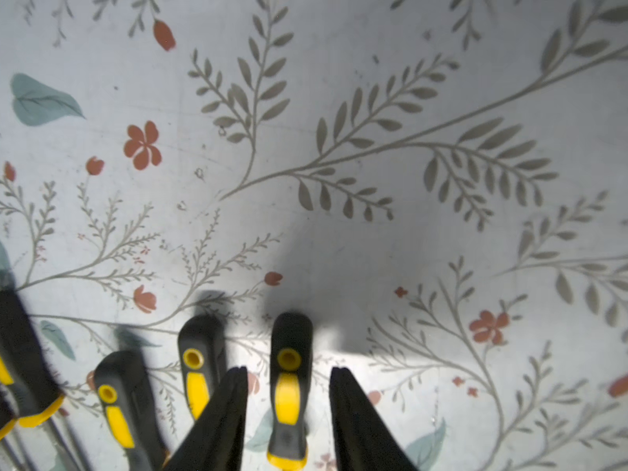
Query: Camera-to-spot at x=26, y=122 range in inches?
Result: 3.8 inches
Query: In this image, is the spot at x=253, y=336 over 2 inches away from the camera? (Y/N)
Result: Y
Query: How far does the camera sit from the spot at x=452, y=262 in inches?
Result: 3.8 inches
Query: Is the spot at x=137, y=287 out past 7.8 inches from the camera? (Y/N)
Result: N
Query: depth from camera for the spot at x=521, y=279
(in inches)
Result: 3.8 inches
